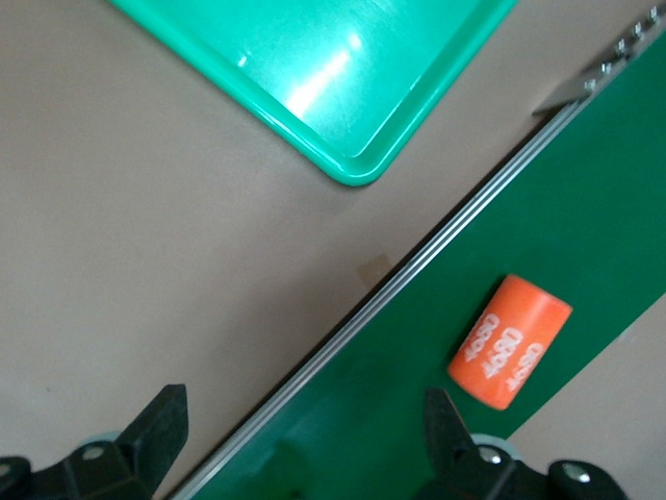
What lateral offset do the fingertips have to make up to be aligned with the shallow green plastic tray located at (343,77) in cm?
1.9 cm right.
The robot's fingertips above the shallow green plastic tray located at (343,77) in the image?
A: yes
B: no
B
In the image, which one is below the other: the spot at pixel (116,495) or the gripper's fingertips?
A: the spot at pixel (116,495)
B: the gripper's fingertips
A
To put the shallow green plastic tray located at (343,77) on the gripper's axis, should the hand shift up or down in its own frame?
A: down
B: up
B
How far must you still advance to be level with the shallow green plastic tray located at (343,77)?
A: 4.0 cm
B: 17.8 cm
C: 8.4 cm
B
